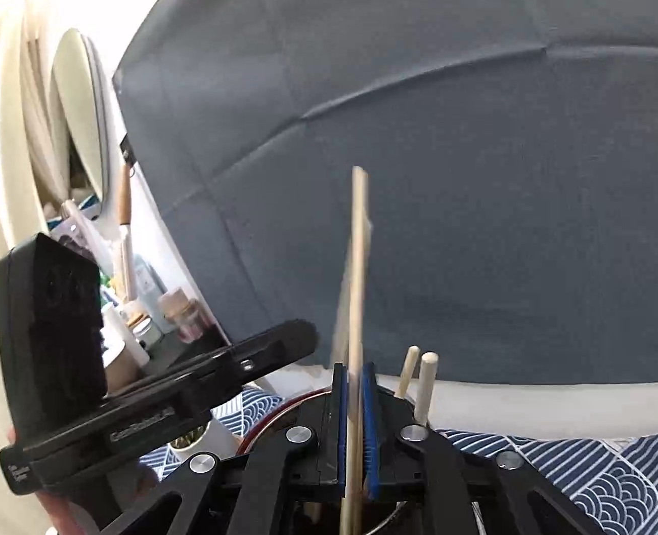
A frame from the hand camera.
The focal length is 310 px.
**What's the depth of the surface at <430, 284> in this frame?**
Roughly 27.1 cm.

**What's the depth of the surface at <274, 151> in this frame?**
Roughly 28.9 cm.

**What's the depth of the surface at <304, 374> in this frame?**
Roughly 47.7 cm.

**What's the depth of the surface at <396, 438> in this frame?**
Roughly 7.5 cm.

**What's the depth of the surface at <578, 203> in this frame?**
Roughly 16.4 cm.

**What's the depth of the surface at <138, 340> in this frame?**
Roughly 59.1 cm.

